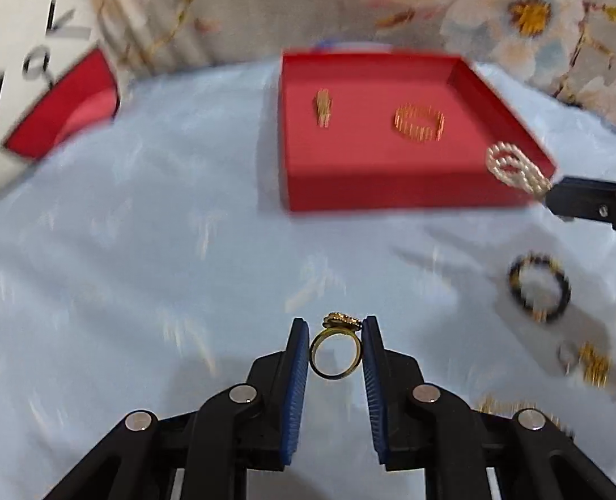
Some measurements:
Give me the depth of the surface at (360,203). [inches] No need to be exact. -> I'd estimate 11 in.
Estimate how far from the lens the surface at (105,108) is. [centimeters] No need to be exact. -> Somewhere near 37 cm.
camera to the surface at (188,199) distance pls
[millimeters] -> That's 286 mm.
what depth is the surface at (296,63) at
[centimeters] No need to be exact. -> Looks like 39 cm.
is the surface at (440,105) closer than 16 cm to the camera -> No.
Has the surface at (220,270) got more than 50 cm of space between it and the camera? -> No.
